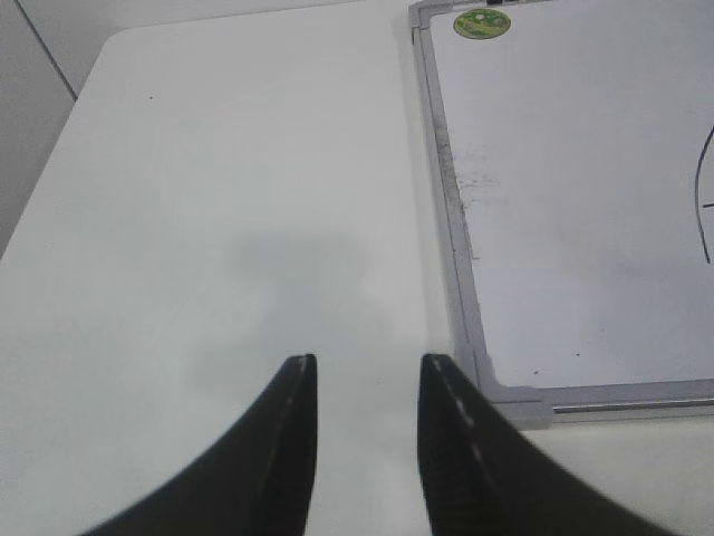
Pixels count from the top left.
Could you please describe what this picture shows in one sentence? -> A whiteboard with a grey frame lies on a plain white surface, with two dark gripper fingers reaching in from the bottom of the view.
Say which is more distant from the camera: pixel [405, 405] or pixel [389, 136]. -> Pixel [389, 136].
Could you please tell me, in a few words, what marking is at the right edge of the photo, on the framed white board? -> A thin, dark curved line
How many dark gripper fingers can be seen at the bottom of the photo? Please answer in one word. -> Two
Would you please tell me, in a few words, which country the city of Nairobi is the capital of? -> Kenya
